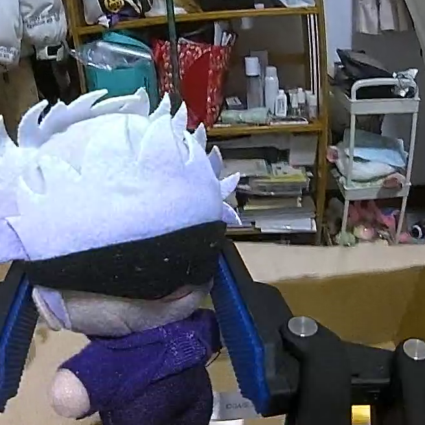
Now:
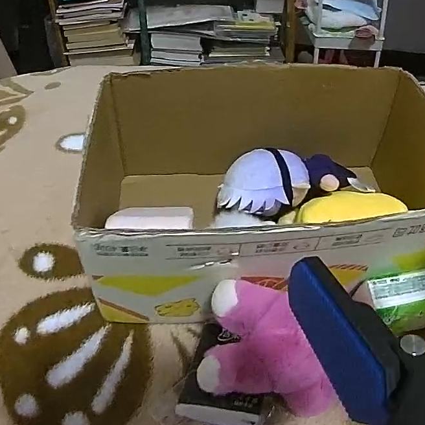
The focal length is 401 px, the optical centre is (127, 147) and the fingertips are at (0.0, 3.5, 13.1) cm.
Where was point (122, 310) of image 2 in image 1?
out of view
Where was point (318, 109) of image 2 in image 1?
[350, 308]
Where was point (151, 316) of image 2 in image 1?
out of view
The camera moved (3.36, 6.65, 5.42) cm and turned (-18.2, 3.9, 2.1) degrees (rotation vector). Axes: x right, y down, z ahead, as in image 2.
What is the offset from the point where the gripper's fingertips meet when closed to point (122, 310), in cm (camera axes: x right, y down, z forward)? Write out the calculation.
Match in image 1: out of view, so can't triangulate
Depth ≈ 24.3 cm
Right of the camera ≈ -0.3 cm
Down from the camera ≈ 10.5 cm
Offset = (right, down, depth) − fingertips = (-0.3, 10.5, 24.3) − (0.0, 3.5, 13.1) = (-0.3, 7.0, 11.2) cm
Between the fingers? no
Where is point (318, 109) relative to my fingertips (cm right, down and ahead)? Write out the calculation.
Match in image 1: (350, 308)
Lens distortion: too large to triangulate
Depth ≈ 29.6 cm
Right of the camera ≈ 15.3 cm
Down from the camera ≈ -3.0 cm
Offset = (right, down, depth) − fingertips = (15.3, -3.0, 29.6) − (0.0, 3.5, 13.1) = (15.3, -6.5, 16.5) cm
Between the fingers? no
